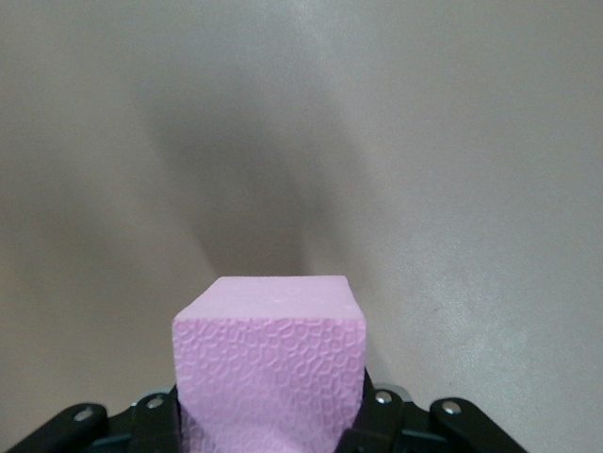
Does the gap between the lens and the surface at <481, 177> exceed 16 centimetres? yes
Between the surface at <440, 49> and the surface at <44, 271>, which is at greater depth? Of the surface at <440, 49> and the surface at <44, 271>, the one sitting further away is the surface at <44, 271>.
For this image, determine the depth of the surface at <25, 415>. The camera sees the surface at <25, 415> at a depth of 29.5 centimetres.
